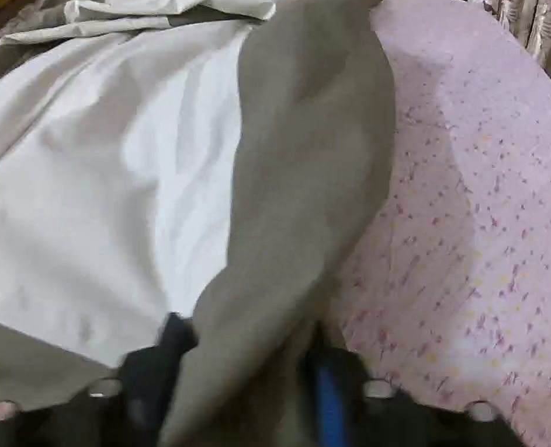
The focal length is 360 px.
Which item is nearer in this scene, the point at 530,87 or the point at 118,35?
the point at 530,87

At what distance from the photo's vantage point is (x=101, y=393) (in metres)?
0.07

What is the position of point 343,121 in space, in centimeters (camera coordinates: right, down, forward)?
(2.8, -4.1, 14.2)

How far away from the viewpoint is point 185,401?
0.265 ft

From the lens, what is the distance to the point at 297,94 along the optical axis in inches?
5.92

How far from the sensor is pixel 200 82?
8.94 inches

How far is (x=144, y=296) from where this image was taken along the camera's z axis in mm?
152

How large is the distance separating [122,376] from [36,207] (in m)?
0.15

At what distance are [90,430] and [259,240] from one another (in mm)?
76

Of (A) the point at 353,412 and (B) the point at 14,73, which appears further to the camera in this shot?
(B) the point at 14,73

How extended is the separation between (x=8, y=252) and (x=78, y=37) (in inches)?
12.17

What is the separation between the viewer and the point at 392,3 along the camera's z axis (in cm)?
41.8

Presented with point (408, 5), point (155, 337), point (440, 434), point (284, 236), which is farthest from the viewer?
point (408, 5)

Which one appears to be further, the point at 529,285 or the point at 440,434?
the point at 529,285

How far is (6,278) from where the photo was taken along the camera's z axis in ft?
0.50

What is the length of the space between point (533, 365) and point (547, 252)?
0.07 m

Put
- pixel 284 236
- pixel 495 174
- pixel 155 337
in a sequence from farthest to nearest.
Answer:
pixel 495 174 → pixel 155 337 → pixel 284 236

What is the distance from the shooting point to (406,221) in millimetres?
176

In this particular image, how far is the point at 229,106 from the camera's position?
204 millimetres

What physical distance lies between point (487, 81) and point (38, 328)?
15.23 inches

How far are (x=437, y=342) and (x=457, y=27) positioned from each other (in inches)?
16.54

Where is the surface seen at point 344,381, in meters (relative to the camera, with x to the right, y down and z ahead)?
(0.018, 0.039, 0.083)

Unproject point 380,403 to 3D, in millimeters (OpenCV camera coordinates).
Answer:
(25, 42, 74)
